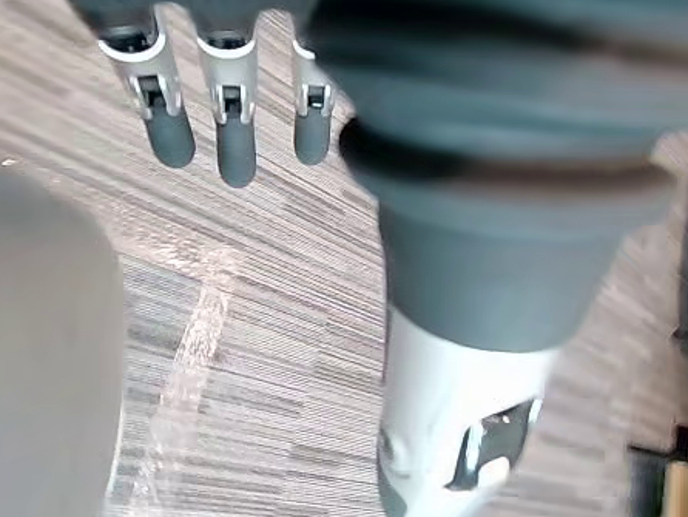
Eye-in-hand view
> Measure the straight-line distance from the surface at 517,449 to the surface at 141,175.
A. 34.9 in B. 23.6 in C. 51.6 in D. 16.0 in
B
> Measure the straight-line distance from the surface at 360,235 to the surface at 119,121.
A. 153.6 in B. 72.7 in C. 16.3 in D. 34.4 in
C
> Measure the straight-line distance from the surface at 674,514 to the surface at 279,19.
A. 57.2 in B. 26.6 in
A
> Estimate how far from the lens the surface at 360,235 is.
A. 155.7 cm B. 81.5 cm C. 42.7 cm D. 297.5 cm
B
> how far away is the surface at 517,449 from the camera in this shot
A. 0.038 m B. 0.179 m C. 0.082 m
C
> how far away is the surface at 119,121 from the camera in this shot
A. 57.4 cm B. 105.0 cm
A
